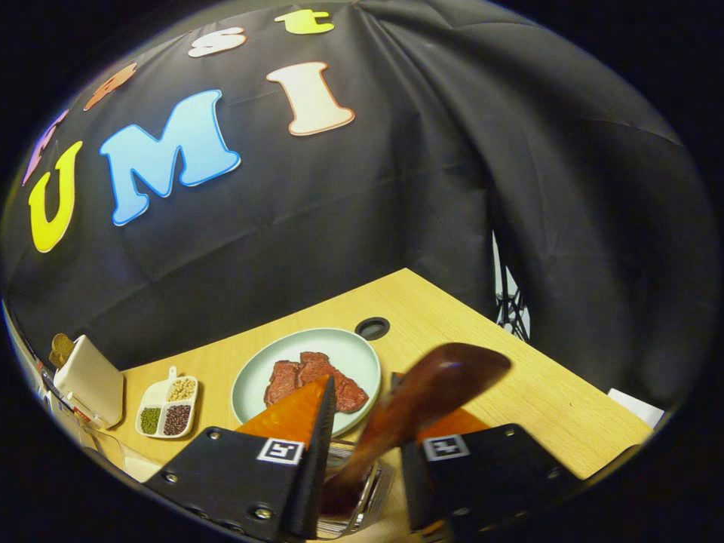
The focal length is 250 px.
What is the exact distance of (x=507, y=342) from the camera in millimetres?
243

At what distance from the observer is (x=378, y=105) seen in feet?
1.624

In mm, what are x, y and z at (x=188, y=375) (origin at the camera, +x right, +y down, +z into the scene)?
(-307, 205, 306)

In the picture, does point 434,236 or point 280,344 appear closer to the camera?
point 280,344

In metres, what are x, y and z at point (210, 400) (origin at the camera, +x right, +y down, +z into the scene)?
(-0.215, 0.206, 0.247)

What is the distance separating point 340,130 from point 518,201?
1.488 ft

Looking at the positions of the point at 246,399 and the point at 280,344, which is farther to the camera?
the point at 280,344

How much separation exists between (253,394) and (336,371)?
0.117 meters

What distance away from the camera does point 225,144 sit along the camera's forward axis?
397 mm

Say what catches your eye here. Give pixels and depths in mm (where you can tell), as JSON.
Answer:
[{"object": "divided grain dish", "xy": [167, 407]}, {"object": "pale green plate", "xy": [357, 351], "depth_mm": 267}, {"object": "wooden spoon", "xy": [424, 400]}, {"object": "chopstick holder", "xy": [346, 498]}, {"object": "light wooden table", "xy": [546, 407]}]

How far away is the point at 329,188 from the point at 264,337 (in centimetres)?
37.5

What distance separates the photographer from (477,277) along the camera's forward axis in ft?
2.084

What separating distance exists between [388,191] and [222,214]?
383 millimetres

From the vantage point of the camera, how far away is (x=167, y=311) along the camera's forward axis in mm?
422

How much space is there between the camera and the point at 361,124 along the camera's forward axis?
49.3 cm

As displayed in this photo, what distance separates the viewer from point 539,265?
17.95 inches

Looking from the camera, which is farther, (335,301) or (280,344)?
(335,301)

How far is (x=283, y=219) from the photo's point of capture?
49.2 cm
